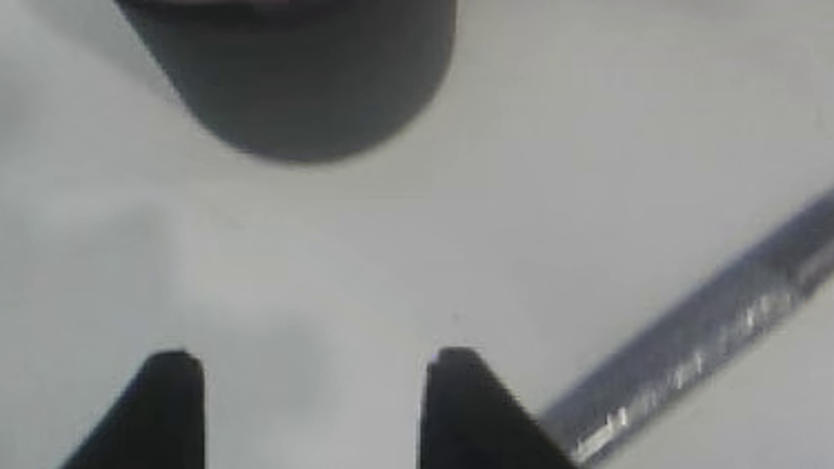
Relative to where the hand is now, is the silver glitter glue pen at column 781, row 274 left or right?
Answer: The silver glitter glue pen at column 781, row 274? right.
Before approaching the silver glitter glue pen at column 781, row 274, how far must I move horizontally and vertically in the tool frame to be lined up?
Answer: The gripper should go 11.4 cm to the right and 5.2 cm down.
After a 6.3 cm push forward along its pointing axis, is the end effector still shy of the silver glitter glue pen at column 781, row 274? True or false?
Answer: true
